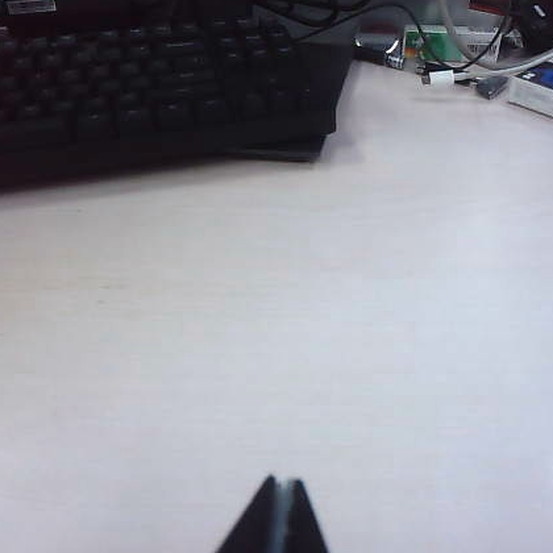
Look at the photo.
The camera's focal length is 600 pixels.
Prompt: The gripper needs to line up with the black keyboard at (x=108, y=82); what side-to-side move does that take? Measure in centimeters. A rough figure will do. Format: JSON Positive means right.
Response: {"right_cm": -14}

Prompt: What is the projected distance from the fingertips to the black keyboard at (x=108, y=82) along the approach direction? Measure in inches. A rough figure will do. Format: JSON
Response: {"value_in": 13}

